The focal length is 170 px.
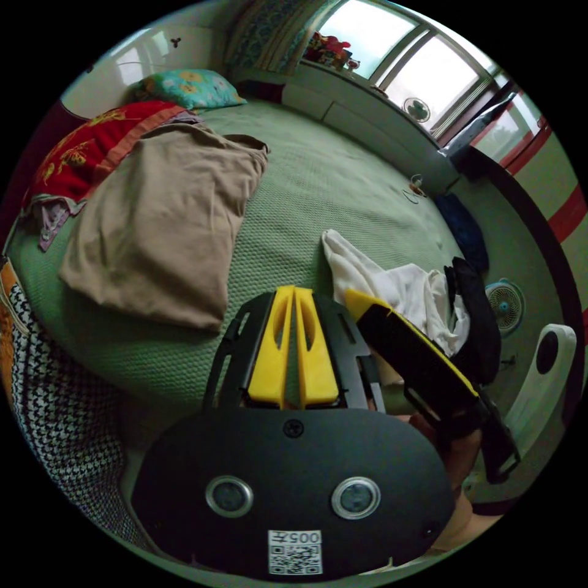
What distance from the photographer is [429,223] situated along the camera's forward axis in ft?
2.329

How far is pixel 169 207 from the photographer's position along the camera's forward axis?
16.2 cm

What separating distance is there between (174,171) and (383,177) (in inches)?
36.90

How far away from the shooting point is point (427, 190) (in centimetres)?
118.8

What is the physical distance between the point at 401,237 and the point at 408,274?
174mm

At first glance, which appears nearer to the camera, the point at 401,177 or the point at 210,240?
the point at 210,240

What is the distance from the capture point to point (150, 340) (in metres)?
0.164

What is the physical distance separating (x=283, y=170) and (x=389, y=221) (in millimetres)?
352

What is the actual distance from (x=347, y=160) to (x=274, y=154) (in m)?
0.419

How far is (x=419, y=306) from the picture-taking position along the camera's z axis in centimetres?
36.1

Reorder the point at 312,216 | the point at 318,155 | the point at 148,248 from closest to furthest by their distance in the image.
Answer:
1. the point at 148,248
2. the point at 312,216
3. the point at 318,155

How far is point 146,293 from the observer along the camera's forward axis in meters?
0.148

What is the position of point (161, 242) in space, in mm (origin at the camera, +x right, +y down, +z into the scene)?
(-155, -64, 154)

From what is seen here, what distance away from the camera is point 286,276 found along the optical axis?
267 millimetres

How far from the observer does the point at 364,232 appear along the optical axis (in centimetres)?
38.8

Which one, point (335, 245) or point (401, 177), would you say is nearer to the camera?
point (335, 245)

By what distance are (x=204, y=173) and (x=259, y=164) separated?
10.6 centimetres

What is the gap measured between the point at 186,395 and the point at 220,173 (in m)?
0.317

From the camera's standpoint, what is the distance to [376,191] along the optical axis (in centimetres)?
54.4

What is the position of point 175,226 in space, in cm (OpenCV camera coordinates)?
(-14.5, -8.6, 16.6)

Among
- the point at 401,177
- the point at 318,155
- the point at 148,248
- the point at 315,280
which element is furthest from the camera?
the point at 401,177

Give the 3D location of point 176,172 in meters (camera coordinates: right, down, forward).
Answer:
(-0.176, -0.184, 0.174)

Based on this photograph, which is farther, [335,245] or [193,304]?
[335,245]
